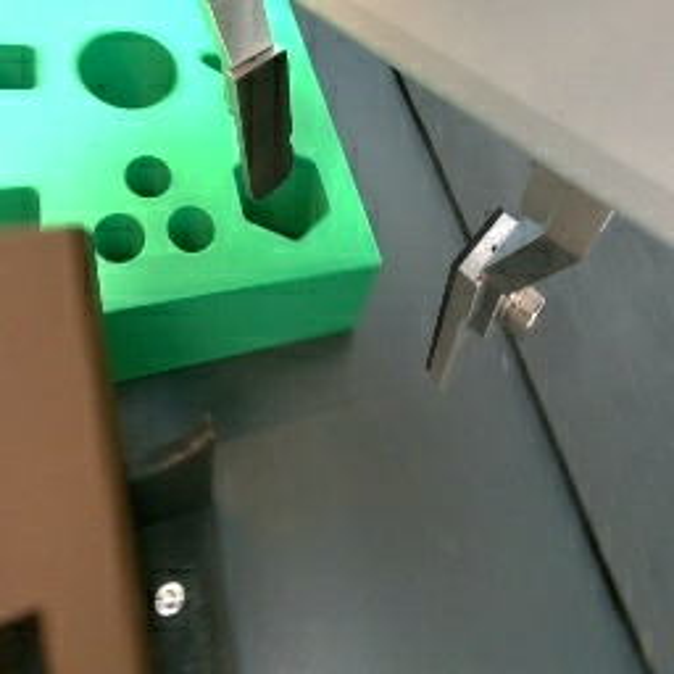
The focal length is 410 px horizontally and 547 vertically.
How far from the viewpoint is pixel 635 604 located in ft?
0.732

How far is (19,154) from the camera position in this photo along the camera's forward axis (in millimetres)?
187

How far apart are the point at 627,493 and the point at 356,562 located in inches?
6.32

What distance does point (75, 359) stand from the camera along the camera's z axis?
0.108 metres

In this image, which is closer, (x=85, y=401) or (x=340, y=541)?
(x=85, y=401)

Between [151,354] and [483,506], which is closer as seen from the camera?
[151,354]

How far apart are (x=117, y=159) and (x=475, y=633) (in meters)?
0.252

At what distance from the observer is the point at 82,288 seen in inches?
4.31

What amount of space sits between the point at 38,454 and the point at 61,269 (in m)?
0.037

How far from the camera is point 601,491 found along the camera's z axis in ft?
0.787

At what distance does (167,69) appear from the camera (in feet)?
0.816

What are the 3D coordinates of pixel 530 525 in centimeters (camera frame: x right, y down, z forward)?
(11.7, 8.2, 23.7)

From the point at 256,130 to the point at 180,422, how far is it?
12.0cm

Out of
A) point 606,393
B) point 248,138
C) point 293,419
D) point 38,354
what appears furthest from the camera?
point 606,393

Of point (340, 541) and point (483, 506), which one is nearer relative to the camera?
point (340, 541)

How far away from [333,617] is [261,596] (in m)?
0.034

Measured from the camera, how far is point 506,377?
10.83 inches

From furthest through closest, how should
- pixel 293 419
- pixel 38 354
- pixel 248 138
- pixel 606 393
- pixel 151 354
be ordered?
pixel 606 393 → pixel 293 419 → pixel 151 354 → pixel 248 138 → pixel 38 354

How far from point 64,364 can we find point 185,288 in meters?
0.078

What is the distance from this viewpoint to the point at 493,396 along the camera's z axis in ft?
0.875

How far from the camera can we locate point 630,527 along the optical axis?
230 mm

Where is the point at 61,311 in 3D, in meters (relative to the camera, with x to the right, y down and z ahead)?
(-0.070, -0.005, 0.106)

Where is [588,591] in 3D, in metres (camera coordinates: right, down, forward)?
(0.147, 0.108, 0.230)
